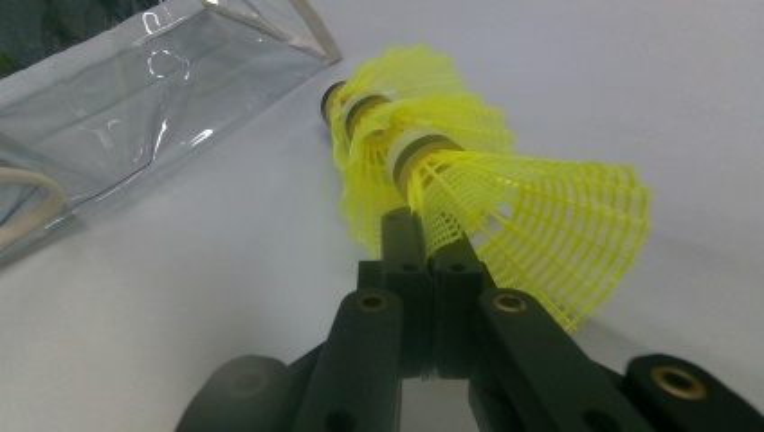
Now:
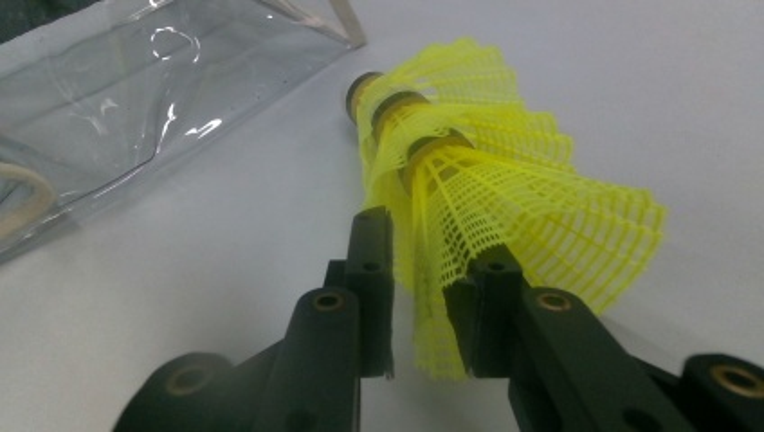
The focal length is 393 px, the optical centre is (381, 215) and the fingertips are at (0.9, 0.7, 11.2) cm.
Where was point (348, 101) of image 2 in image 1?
[323, 108]
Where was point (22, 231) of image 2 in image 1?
[38, 229]
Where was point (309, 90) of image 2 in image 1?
[290, 102]
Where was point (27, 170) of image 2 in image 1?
[42, 175]
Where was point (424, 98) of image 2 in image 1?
[387, 98]
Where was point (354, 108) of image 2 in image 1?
[328, 114]
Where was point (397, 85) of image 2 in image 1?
[363, 90]
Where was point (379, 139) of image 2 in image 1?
[352, 138]
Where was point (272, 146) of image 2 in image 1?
[257, 151]
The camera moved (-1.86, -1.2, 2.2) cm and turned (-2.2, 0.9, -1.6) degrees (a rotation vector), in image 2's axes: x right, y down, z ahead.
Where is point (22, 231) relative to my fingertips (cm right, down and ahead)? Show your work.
Match in image 1: (38, 229)
Lens distortion: small
Corrected for the turn = (38, 229) rotated by (2.2, -0.9, 1.6) degrees = (27, 204)
Shift in y = 204 - 231 = -27 px
Pixels from centre = 204 - 215 = -11 px
Depth = (focal length * move down - pixels from centre * move ahead) / shift = (393 * (-1.2) - (-11) * 2.2) / (-27) = (-471.6 - (-24.2)) / (-27) = -447.4 / (-27) = 16.6 cm
Right of the camera = (x - centre x) * depth / focal length = (22 - 381) * 16.6 / 393 = -15.2 cm
Down from the camera = (y - centre y) * depth / focal length = (231 - 215) * 16.6 / 393 = 0.7 cm
From the fingertips = (right, down, depth) - fingertips = (-15.2, 0.7, 16.6) - (0.9, 0.7, 11.2) = (-16.1, 0.0, 5.4) cm
Between the fingers? no
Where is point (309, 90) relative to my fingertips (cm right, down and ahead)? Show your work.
Match in image 1: (290, 102)
Lens distortion: small
Corrected for the turn = (290, 102) rotated by (2.2, -0.9, 1.6) degrees = (286, 82)
Shift in x = 286 - 309 = -23 px
Pixels from centre = 286 - 381 = -95 px
Depth = (focal length * move right - pixels from centre * move ahead) / shift = (393 * (-1.86) - (-95) * 2.2) / (-23) = (-730.98 - (-209)) / (-23) = -521.98 / (-23) = 22.7 cm
Right of the camera = (x - centre x) * depth / focal length = (309 - 381) * 22.7 / 393 = -4.2 cm
Down from the camera = (y - centre y) * depth / focal length = (90 - 215) * 22.7 / 393 = -7.2 cm
From the fingertips = (right, down, depth) - fingertips = (-4.2, -7.2, 22.7) - (0.9, 0.7, 11.2) = (-5.1, -7.9, 11.5) cm
Between the fingers? no
